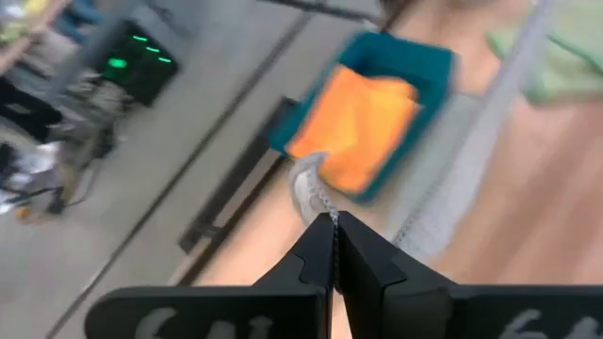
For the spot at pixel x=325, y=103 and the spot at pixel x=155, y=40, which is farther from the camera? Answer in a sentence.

That's the spot at pixel x=155, y=40.

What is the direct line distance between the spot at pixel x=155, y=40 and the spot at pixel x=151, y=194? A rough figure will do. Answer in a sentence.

It comes to 1.3 metres.

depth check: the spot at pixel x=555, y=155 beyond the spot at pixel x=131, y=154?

No

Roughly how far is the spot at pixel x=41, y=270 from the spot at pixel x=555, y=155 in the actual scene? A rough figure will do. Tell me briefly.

Roughly 3.0 metres.

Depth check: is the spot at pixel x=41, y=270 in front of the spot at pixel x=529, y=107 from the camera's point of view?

No

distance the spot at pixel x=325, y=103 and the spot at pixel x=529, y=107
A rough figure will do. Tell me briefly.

Around 0.3 metres.

